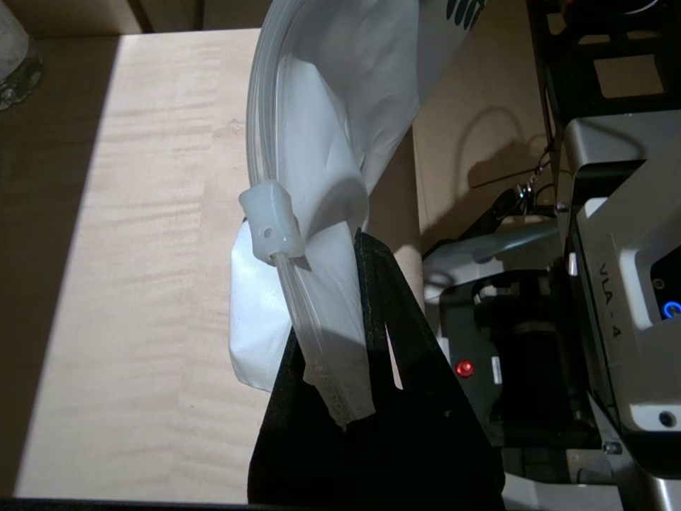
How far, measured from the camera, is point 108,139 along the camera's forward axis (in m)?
0.29

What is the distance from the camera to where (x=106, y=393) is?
0.754 feet

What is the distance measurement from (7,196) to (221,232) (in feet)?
0.47

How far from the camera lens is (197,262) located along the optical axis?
25.6cm

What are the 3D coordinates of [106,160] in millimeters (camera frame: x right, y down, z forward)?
(-148, -61, 284)

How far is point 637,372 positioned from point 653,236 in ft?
0.32

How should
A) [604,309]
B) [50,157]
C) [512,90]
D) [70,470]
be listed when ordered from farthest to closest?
[512,90] > [604,309] > [50,157] > [70,470]

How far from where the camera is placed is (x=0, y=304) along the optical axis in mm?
249

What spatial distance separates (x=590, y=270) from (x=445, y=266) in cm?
38.8

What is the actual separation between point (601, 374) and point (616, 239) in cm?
11.2

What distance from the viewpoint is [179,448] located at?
219 mm

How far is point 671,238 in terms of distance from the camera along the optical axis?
33.7 cm

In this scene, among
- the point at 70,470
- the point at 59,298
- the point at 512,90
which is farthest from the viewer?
the point at 512,90

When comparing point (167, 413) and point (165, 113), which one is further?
point (165, 113)

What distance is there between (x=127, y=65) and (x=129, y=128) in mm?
55

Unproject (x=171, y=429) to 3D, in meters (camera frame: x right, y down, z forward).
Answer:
(-0.084, 0.086, 0.223)

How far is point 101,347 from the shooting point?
0.24 m

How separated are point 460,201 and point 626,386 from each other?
0.79 m

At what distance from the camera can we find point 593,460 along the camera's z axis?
71.0 centimetres

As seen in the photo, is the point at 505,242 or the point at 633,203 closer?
the point at 633,203

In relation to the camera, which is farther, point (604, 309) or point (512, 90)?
point (512, 90)

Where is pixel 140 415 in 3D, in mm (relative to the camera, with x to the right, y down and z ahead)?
(-101, 81, 225)

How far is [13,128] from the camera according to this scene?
29.6 centimetres
